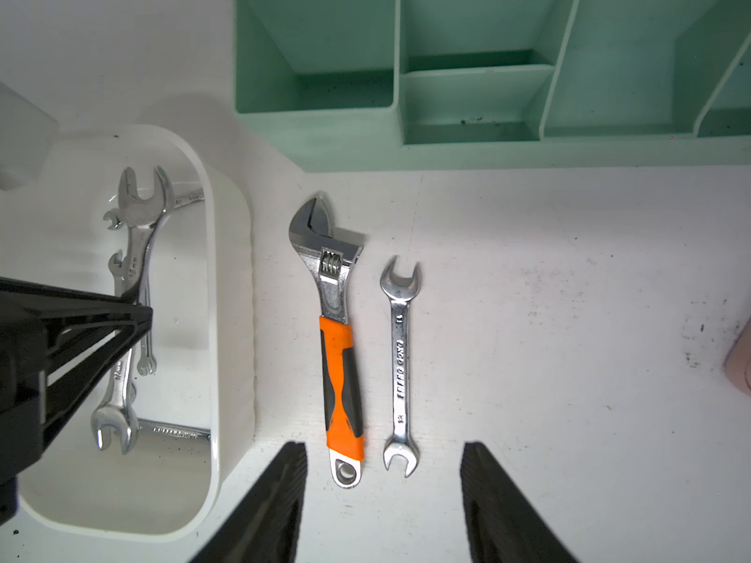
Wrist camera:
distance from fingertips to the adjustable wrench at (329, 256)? That's about 6.1 inches.
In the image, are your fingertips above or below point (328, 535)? In the image, the fingertips are above point (328, 535).
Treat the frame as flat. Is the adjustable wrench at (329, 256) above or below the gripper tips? In the frame, the adjustable wrench at (329, 256) is above the gripper tips.
